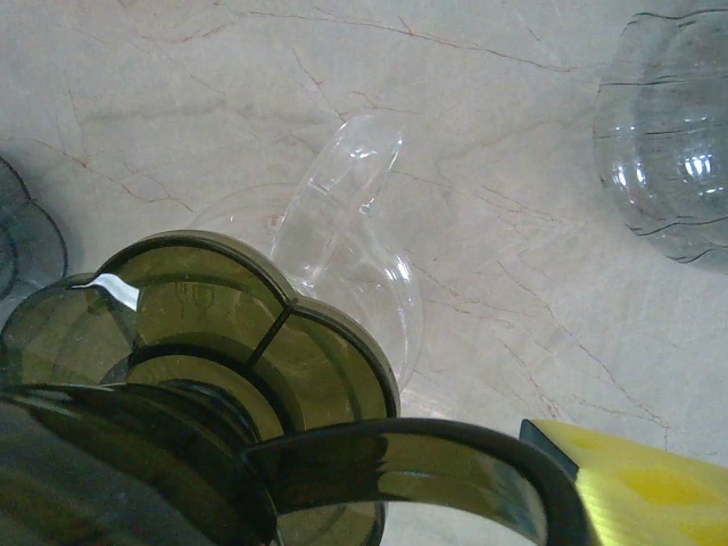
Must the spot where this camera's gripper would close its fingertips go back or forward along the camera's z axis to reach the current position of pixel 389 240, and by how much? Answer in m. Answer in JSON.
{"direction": "forward", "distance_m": 0.094}

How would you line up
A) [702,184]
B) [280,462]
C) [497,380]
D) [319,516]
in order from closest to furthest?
[280,462], [319,516], [702,184], [497,380]

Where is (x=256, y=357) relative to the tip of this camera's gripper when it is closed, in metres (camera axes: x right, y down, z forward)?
(-0.023, -0.017, 0.002)

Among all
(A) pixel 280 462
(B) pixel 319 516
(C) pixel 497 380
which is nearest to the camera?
(A) pixel 280 462

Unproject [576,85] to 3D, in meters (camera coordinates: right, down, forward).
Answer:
(0.081, -0.070, 0.165)

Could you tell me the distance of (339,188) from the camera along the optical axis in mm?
184

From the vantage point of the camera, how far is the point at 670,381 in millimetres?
188

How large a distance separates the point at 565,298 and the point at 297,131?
13.0 centimetres

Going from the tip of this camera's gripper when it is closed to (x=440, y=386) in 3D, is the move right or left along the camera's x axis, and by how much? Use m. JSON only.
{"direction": "right", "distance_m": 0.035}

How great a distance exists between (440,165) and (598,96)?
0.06 meters

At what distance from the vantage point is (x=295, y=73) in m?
0.17

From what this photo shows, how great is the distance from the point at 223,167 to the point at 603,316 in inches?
6.70

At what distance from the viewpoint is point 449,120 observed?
17.3 cm

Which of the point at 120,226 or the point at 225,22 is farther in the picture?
the point at 120,226

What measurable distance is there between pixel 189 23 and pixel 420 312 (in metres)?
0.15

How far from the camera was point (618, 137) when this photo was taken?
149 millimetres

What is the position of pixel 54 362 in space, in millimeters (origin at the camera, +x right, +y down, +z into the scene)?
(-69, 20, 100)

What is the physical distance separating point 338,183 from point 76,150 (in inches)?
4.54

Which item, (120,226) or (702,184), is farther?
(120,226)

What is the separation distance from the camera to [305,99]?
17.7 centimetres

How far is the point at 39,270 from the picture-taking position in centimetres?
19.6

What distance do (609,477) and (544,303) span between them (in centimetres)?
12.7

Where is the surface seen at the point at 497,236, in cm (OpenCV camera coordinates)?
(5.6, -1.6, 18.1)

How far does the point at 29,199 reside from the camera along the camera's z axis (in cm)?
19.1

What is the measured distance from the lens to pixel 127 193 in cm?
19.4

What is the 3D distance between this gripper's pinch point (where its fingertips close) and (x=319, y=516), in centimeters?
2.3
